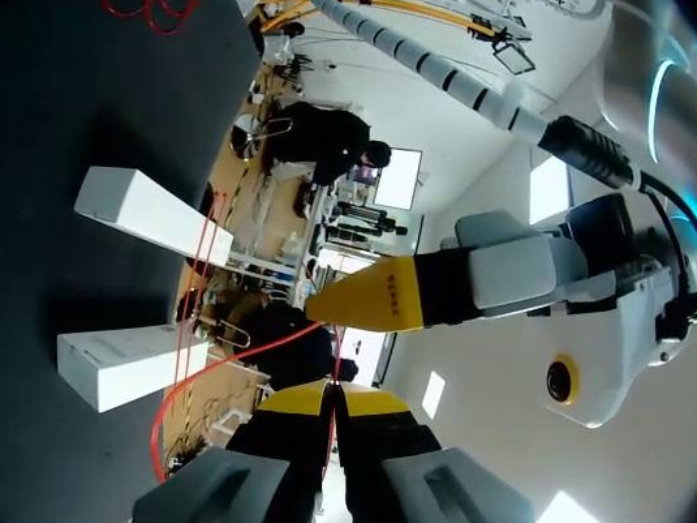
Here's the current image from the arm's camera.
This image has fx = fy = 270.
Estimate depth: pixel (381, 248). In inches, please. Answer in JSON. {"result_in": 231}
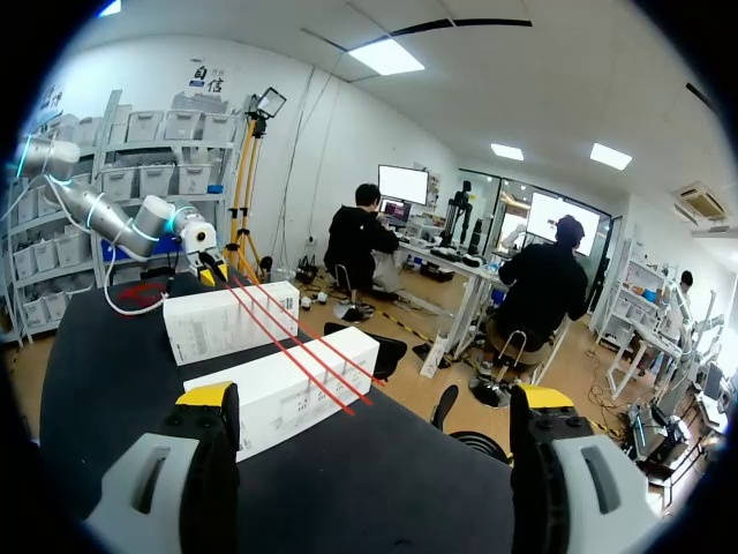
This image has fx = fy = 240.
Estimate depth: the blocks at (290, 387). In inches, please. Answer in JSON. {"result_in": 10}
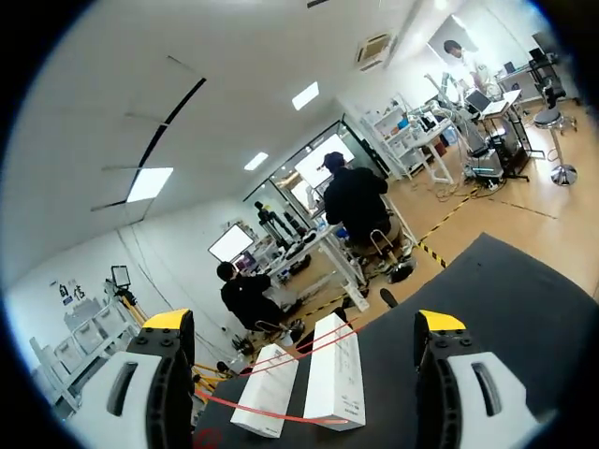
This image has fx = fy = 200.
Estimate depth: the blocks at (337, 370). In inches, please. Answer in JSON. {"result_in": 12}
